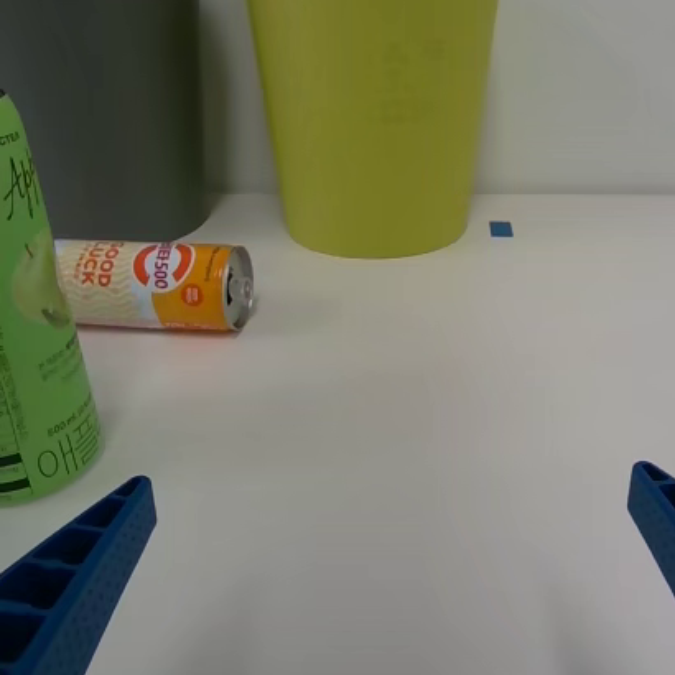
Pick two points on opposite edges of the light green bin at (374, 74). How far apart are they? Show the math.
Real size ≈ 16.6 cm
Edge pixels: (264, 88), (484, 88)
Size in the image = 484 - 264 = 220 px
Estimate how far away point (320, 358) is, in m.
0.377
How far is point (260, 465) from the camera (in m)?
0.293
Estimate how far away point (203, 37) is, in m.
0.596
